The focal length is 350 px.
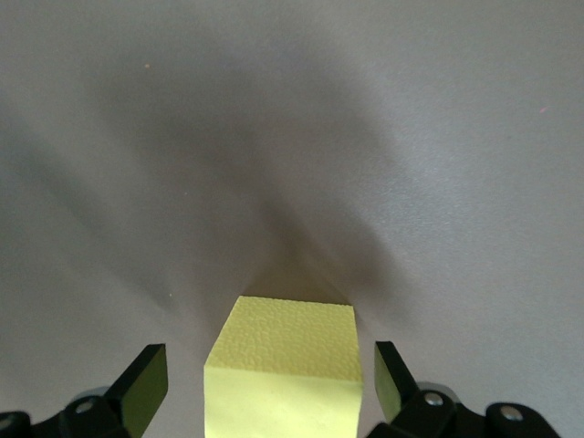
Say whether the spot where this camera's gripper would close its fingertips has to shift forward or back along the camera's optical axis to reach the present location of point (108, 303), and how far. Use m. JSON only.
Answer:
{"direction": "forward", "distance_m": 0.027}

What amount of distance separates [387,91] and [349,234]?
6.6cm

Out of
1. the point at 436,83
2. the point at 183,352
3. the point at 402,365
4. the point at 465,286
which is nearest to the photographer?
the point at 402,365

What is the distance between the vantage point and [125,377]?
0.395 feet

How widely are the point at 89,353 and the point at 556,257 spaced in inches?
9.79

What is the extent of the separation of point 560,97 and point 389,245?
95mm

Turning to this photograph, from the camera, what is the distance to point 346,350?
5.59 inches

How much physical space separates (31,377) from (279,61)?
0.746 feet

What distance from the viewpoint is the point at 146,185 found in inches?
6.82

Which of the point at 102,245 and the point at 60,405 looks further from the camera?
the point at 60,405

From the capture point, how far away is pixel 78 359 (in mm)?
202

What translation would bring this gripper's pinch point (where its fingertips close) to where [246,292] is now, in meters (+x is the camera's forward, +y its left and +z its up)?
(0.018, 0.014, 0.023)

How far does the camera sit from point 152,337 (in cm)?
19.3

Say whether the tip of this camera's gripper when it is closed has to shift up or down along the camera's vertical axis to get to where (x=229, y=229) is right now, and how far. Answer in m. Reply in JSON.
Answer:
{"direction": "up", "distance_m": 0.055}

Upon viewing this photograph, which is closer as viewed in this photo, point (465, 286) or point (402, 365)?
point (402, 365)

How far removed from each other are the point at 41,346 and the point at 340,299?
174 mm

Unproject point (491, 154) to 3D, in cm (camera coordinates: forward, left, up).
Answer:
(15.5, -8.7, 2.9)

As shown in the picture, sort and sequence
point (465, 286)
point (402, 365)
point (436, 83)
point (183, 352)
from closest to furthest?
point (402, 365), point (436, 83), point (465, 286), point (183, 352)

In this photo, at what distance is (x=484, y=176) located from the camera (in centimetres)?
15.8

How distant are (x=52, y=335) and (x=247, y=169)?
0.150 m

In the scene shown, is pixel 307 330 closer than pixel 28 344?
Yes

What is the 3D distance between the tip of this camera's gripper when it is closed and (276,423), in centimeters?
3.7

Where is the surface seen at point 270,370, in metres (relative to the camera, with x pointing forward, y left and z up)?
(0.129, 0.009, -0.055)

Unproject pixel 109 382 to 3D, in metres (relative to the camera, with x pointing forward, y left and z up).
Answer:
(0.203, 0.107, -0.094)

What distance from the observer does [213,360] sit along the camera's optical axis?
13.1cm

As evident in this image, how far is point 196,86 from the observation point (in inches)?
6.30

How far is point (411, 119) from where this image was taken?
155mm
